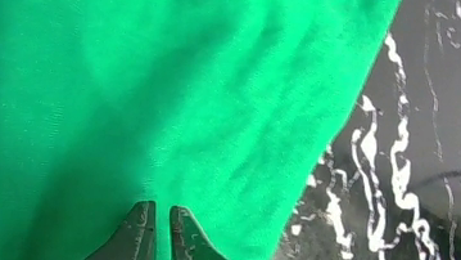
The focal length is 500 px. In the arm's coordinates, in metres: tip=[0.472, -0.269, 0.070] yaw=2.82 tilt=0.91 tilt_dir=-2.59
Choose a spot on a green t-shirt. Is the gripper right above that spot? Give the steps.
Green t-shirt: at (96, 25)
Where the gripper would land: (97, 188)
Error right in the picture ≈ -0.003 m
Error up in the picture ≈ 0.055 m
Picture right, in the arm's axes = (cos(yaw), sin(yaw)) = (cos(2.82), sin(2.82)) = (-0.949, 0.316)
Picture up, in the arm's axes = (-sin(yaw), cos(yaw)) = (-0.316, -0.949)
Move = error right × picture right + error up × picture up = -0.003 × (-0.949, 0.316) + 0.055 × (-0.316, -0.949) = (-0.015, -0.053) m
New position = tip + move = (0.472, -0.269) + (-0.015, -0.053) = (0.457, -0.322) m
Distance to move = √((-0.015)² + (-0.053)²) = 0.055 m
Lined up (within 0.02 m)? 0.055 ≥ 0.02, so no
